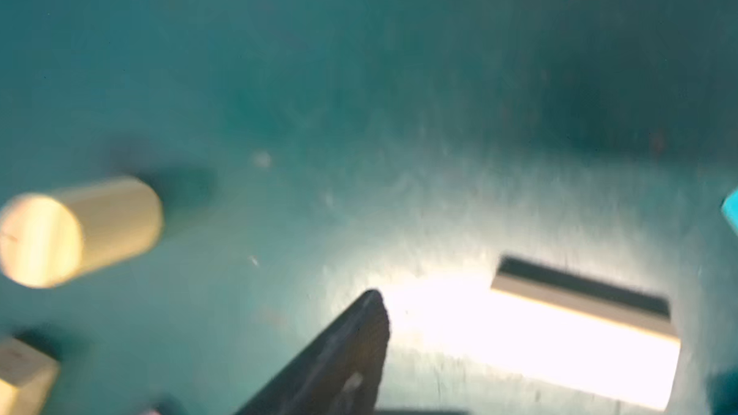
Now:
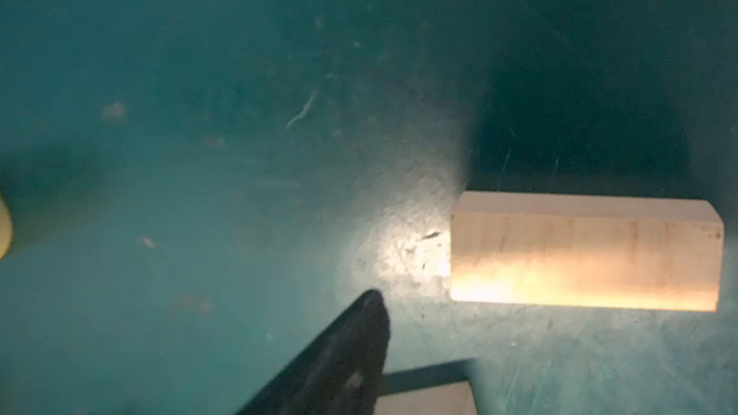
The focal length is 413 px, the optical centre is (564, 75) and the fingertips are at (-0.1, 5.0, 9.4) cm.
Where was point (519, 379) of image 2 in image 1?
out of view
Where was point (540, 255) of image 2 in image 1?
[548, 337]
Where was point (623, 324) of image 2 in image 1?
[593, 409]
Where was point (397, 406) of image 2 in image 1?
out of view
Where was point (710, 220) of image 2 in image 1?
[672, 335]
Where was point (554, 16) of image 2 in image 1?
[585, 160]
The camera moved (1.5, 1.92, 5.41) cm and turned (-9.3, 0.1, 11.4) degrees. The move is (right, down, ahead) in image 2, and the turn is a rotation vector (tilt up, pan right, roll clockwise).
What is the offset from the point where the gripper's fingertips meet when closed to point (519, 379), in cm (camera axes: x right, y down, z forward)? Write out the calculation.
In image 1: out of view, so can't triangulate
Estimated depth ≈ 13.4 cm
Right of the camera ≈ -1.5 cm
Down from the camera ≈ 9.3 cm
Offset = (right, down, depth) - fingertips = (-1.5, 9.3, 13.4) - (-0.1, 5.0, 9.4) = (-1.4, 4.3, 4.0) cm
Between the fingers? no
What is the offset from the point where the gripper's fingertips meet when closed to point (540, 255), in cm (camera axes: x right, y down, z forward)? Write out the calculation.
In image 1: (548, 337)
Lens distortion: small
With the camera's turn undone = (548, 337) rotated by (9.3, -0.1, -11.4) degrees = (590, 250)
Parallax in x = 590 - 540 = 50 px
Pixels from centre = 590 - 564 = 26 px
Depth = (focal length · move right - pixels from centre · move ahead) / parallax = (413 · 1.5 - 26 · 5.41) / 50 = (619.5 - 140.66) / 50 = 478.84 / 50 = 9.6 cm
Right of the camera ≈ -0.6 cm
Down from the camera ≈ 3.9 cm
Offset = (right, down, depth) - fingertips = (-0.6, 3.9, 9.6) - (-0.1, 5.0, 9.4) = (-0.5, -1.1, 0.2) cm
Between the fingers? maybe
